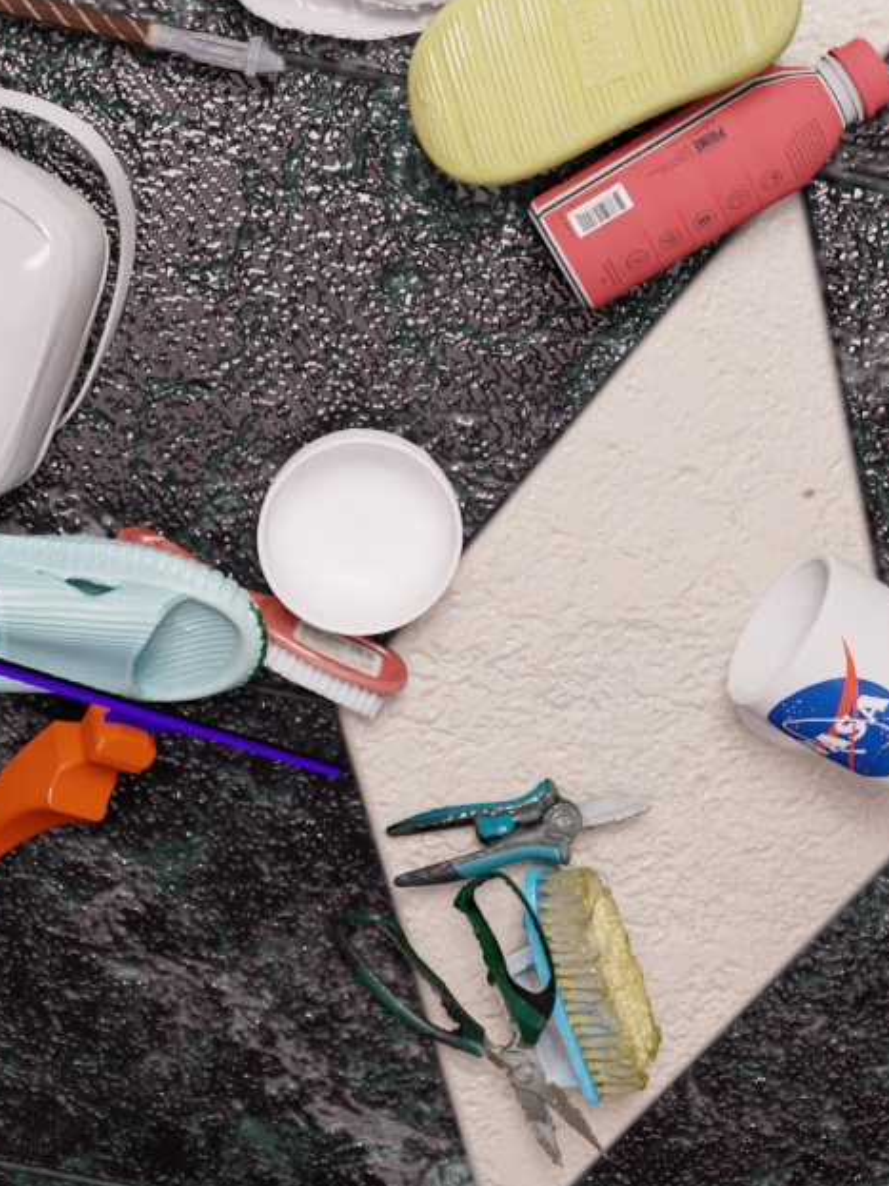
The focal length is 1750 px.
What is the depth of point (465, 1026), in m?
0.972
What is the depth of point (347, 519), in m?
0.878
